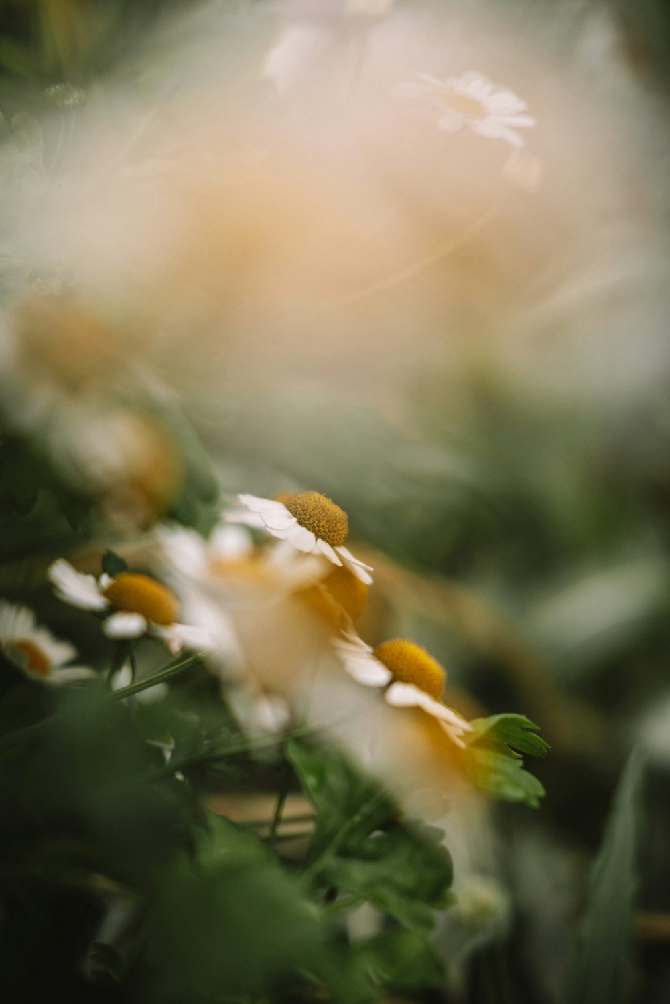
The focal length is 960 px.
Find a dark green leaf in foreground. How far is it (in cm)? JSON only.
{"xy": [370, 841], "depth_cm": 10.2}
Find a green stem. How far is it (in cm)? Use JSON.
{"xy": [157, 677], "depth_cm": 9.8}
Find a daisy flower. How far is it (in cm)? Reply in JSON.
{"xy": [128, 604], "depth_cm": 11.0}
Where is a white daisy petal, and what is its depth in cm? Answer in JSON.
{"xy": [425, 704], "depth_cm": 9.2}
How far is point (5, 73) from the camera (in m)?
0.150
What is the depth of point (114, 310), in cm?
12.7
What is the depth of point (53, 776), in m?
0.090
